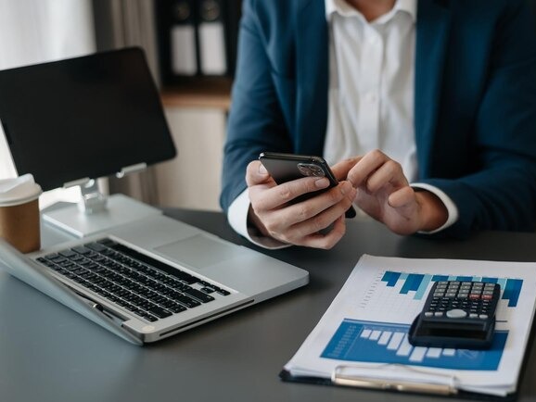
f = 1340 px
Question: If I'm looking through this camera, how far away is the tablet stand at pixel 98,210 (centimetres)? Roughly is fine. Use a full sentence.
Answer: From where the picture was taken, the tablet stand at pixel 98,210 is about 172cm away.

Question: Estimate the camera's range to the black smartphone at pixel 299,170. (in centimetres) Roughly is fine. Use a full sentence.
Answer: From the viewpoint of this photo, the black smartphone at pixel 299,170 is 146cm away.

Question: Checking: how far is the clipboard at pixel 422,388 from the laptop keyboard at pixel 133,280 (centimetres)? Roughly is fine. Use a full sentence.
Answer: Between the clipboard at pixel 422,388 and the laptop keyboard at pixel 133,280, the distance is 39cm.

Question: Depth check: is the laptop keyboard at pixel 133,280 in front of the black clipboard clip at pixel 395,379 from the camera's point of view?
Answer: no

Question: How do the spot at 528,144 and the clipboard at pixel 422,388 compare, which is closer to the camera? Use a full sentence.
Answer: Checking the spot at 528,144 against the clipboard at pixel 422,388, the one with less depth is the clipboard at pixel 422,388.

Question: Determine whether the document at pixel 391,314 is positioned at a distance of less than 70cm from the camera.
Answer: no

